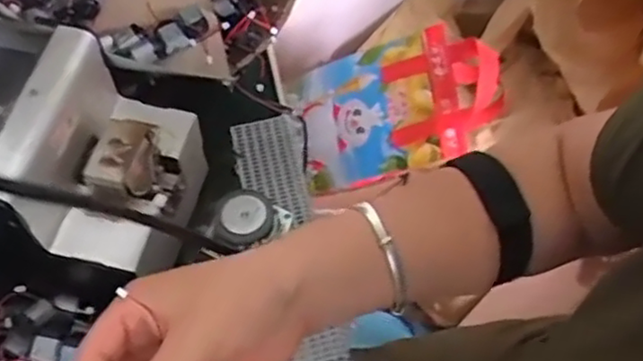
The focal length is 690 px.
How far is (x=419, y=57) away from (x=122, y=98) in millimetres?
487

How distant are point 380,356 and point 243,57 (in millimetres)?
291

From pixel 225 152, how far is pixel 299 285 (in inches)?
9.37

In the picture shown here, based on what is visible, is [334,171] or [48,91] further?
[334,171]

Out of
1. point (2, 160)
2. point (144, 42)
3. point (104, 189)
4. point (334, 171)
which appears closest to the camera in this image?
point (2, 160)

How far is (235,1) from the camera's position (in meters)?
0.516

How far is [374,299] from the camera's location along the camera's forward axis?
361 millimetres

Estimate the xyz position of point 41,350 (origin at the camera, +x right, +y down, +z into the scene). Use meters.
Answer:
(-0.173, 0.105, 0.425)

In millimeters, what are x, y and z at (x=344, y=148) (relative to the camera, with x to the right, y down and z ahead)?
(32, -44, 956)

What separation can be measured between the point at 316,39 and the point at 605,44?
486 millimetres

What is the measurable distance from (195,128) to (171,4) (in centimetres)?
13.3

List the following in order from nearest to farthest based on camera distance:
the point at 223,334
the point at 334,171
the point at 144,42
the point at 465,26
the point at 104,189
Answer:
the point at 223,334 < the point at 104,189 < the point at 144,42 < the point at 334,171 < the point at 465,26

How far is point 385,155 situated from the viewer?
900 millimetres

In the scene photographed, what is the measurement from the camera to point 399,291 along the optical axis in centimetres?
36.4

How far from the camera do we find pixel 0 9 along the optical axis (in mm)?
431

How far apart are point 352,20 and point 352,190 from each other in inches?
12.84

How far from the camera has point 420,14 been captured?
3.598ft

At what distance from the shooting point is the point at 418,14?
1092 millimetres

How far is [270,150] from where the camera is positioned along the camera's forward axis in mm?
559

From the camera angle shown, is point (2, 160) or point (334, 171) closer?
point (2, 160)

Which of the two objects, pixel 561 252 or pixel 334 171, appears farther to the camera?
pixel 334 171

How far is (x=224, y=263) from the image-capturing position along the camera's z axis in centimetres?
33.4

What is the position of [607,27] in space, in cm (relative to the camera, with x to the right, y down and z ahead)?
(36.8, -19.7, 88.5)
